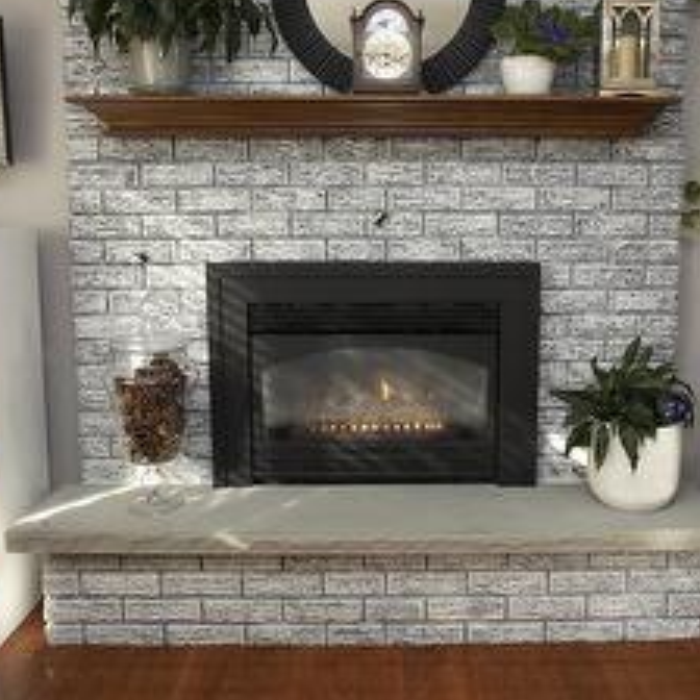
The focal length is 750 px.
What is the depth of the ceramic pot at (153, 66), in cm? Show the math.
Opposite edges: (124, 64), (189, 64)
Physical size ≈ 17.0 cm
Apparent size = 189 − 124 = 65 px
Depth = focal length × physical size ÷ apparent size = 750 × 17.0 ÷ 65 = 196.2 cm
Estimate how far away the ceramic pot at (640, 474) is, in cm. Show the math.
Opposite edges: (583, 469), (681, 469)
Physical size ≈ 26.5 cm
Apparent size = 681 − 583 = 98 px
Depth = focal length × physical size ÷ apparent size = 750 × 26.5 ÷ 98 = 202.8 cm
